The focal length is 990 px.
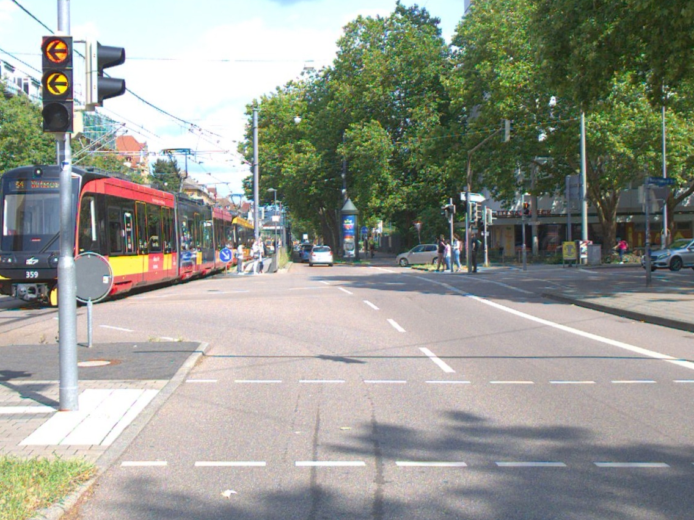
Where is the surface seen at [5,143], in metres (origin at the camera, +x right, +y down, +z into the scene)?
(-22.85, -7.40, 65.01)

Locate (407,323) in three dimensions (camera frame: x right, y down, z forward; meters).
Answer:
(1.18, 1.18, 19.39)

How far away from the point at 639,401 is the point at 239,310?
1401 cm

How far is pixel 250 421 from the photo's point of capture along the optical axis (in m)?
8.35

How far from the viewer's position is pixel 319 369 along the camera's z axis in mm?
11887

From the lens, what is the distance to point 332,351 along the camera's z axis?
13878 millimetres

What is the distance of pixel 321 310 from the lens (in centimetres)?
2268

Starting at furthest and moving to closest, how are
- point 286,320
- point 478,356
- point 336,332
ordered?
point 286,320
point 336,332
point 478,356

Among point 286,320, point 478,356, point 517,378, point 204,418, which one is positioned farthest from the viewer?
point 286,320

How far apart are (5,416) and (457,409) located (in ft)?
13.2

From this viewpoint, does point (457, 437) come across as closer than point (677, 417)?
Yes

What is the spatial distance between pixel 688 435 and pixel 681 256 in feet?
131

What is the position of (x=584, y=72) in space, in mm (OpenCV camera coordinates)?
(8405, -6340, 35101)

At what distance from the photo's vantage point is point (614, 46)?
3205 cm

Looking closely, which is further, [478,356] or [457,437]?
[478,356]

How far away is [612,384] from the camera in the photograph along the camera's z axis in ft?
35.0

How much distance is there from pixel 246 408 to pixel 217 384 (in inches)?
61.9

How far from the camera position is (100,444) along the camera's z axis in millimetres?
7351

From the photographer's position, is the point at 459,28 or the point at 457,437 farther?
the point at 459,28

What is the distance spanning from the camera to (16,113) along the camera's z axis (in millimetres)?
67960

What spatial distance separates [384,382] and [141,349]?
4.13 m

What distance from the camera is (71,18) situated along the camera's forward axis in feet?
28.5

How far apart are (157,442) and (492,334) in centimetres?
1030
